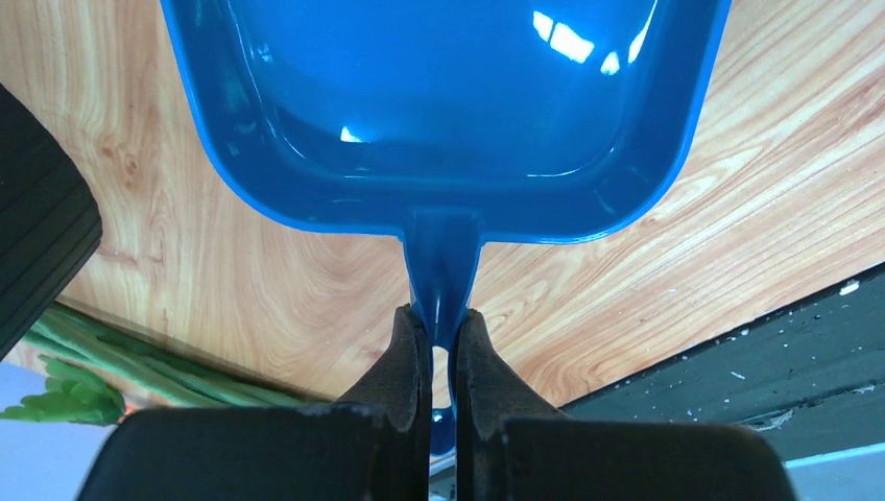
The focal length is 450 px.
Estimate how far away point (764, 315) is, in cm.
19.2
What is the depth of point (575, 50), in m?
0.12
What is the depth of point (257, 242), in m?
0.23
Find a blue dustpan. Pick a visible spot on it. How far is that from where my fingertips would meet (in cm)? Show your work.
Where the fingertips would meet: at (446, 308), depth ≈ 14.9 cm
Blue dustpan: at (453, 125), depth ≈ 13.2 cm
Ahead = object depth - fingertip depth = 13.2 - 14.9 = -1.7 cm
Right of the fingertips ≈ 0.2 cm
Down from the fingertips ≈ -5.5 cm
Distance = sqrt(ahead^2 + right^2 + down^2) = sqrt((-1.7)^2 + 0.2^2 + (-5.5)^2) = 5.8 cm
